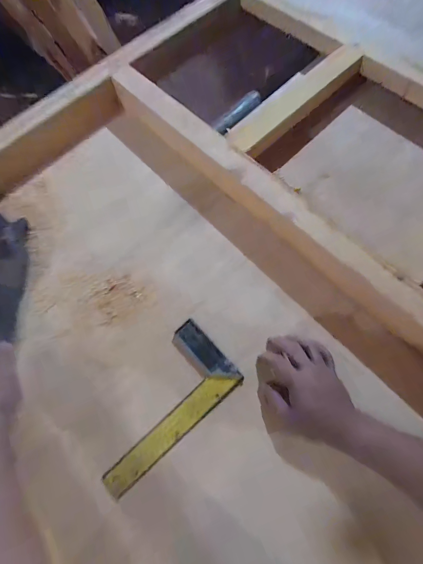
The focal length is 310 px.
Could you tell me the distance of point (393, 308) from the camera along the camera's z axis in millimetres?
438

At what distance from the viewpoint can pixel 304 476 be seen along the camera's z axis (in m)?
0.413

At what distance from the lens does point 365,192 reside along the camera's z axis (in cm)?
55.3

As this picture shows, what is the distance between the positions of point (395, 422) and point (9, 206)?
78.5cm

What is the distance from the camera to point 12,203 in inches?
24.53

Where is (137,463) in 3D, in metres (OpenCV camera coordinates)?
(-0.109, 0.268, 0.457)

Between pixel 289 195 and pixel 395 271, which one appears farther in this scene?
pixel 289 195

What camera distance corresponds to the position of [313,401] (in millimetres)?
423

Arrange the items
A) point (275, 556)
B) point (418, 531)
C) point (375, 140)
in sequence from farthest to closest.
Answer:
1. point (375, 140)
2. point (275, 556)
3. point (418, 531)

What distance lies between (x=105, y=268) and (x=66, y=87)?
0.384 m

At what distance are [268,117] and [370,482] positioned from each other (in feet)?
1.997

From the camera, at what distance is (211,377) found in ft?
1.569

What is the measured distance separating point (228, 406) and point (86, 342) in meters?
0.259

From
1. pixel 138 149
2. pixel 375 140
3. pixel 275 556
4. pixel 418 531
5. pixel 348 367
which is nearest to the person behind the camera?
pixel 418 531

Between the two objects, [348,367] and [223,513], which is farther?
[348,367]

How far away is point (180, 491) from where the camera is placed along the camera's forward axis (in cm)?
43.5

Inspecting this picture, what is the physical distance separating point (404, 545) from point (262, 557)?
0.169 m

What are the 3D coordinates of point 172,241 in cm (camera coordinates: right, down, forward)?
(-7.2, -7.5, 57.2)

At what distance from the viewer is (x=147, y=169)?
2.036ft

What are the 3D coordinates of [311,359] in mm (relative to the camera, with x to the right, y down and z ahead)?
(142, 111, 438)

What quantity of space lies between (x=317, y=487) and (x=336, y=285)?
288 millimetres

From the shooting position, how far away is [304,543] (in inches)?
15.26

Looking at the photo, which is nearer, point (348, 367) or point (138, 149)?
point (348, 367)
